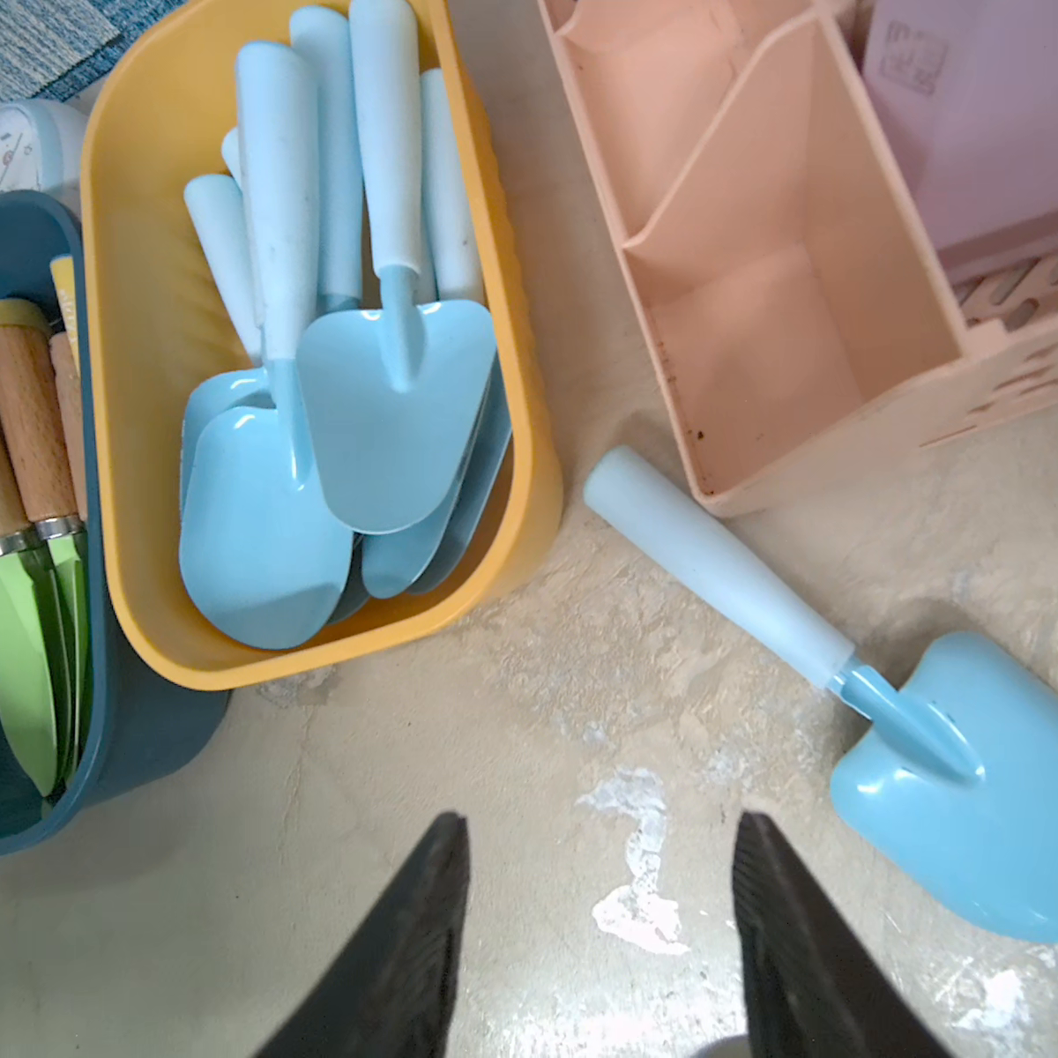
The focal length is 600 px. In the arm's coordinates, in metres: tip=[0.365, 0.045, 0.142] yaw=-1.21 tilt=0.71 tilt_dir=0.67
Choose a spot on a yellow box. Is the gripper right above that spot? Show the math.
Yellow box: at (130, 384)
Where the gripper would land: (692, 749)
Gap right in the image ≈ -0.209 m
Gap up in the image ≈ 0.125 m
Image right, in the arm's axes = (cos(yaw), sin(yaw)) = (cos(-1.21), sin(-1.21)) = (0.353, -0.936)
Image up, in the arm's axes = (-sin(yaw), cos(yaw)) = (0.936, 0.353)
Move = gap right × image right + gap up × image up = -0.209 × (0.353, -0.936) + 0.125 × (0.936, 0.353) = (0.043, 0.240) m
New position = tip + move = (0.365, 0.045) + (0.043, 0.240) = (0.408, 0.285) m
Distance to move = √(0.043² + 0.240²) = 0.244 m
Lined up (within 0.02 m)? 0.244 ≥ 0.02, so no
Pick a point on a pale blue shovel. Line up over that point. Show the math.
Pale blue shovel: at (989, 798)
Where the gripper would land: (692, 749)
Gap right in the image ≈ 0.089 m
Gap up in the image ≈ -0.007 m
Image right, in the arm's axes = (cos(yaw), sin(yaw)) = (cos(-1.21), sin(-1.21)) = (0.353, -0.936)
Image up, in the arm's axes = (-sin(yaw), cos(yaw)) = (0.936, 0.353)
Move = gap right × image right + gap up × image up = 0.089 × (0.353, -0.936) + (-0.007) × (0.936, 0.353) = (0.025, -0.086) m
New position = tip + move = (0.365, 0.045) + (0.025, -0.086) = (0.390, -0.041) m
Distance to move = √(0.025² + (-0.086)²) = 0.090 m
Lined up before moving (within 0.02 m)? 0.090 ≥ 0.02, so no
